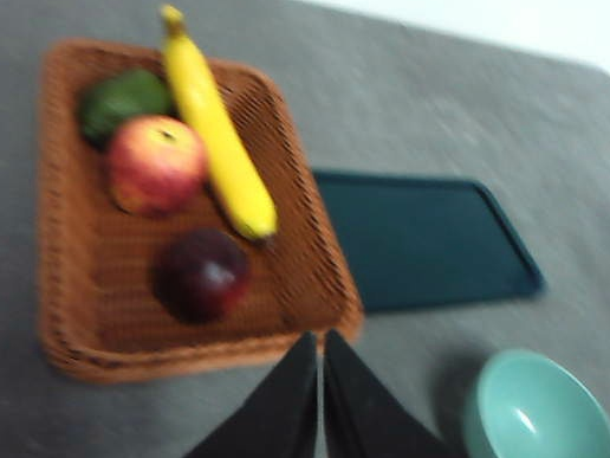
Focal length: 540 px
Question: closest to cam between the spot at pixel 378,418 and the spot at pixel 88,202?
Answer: Pretty sure it's the spot at pixel 378,418.

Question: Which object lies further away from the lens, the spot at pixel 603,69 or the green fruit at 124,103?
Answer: It would be the spot at pixel 603,69.

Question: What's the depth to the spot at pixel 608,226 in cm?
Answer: That's 70.4 centimeters.

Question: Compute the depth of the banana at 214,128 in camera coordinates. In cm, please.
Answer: 43.4 centimeters.

